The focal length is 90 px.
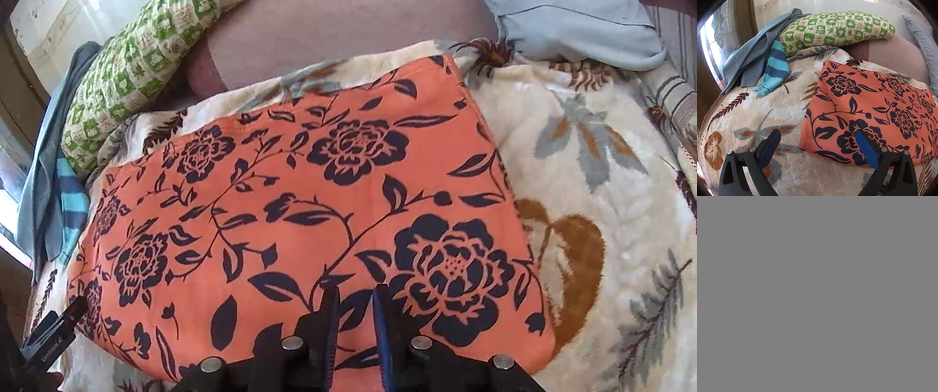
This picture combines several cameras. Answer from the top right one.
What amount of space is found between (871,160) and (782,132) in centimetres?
14.3

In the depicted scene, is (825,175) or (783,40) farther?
(783,40)

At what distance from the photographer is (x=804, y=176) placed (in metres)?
0.102

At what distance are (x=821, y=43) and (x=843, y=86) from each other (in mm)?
224

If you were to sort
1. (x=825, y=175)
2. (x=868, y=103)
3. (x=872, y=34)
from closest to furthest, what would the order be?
(x=825, y=175), (x=868, y=103), (x=872, y=34)

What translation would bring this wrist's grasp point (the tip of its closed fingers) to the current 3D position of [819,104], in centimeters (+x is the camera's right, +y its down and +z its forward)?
(0.4, -3.3, 1.4)

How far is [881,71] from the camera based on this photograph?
27.9 centimetres

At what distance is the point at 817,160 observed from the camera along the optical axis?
12.0cm

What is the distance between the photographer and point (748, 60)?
23.9 cm

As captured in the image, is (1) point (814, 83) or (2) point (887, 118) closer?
(2) point (887, 118)

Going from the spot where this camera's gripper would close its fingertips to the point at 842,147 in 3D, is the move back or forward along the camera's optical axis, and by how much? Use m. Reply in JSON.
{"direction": "back", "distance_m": 0.026}

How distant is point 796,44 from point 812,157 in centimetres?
36.3

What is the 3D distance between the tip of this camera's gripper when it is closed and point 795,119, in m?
0.057

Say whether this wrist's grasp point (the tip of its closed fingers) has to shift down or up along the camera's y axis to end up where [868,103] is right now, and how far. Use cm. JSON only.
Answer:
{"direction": "up", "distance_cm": 3.5}

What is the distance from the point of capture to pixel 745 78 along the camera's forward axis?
26.4 cm

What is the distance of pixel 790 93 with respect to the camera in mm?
215

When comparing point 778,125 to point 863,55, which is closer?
point 778,125

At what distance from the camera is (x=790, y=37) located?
0.272 m

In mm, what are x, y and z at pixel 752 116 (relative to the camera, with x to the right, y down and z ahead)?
(-150, 30, 174)

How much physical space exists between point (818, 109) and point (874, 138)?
96 mm

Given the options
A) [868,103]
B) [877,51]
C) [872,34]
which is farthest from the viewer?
[877,51]

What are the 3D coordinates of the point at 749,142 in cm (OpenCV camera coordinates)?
(-13.2, 7.5, 13.1)

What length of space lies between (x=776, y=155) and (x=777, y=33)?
0.393 m

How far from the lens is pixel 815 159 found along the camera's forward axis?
121mm

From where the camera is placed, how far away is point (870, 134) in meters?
0.112

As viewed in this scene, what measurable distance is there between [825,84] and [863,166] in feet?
0.557

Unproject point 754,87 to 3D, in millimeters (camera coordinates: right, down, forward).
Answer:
(-214, -56, 258)
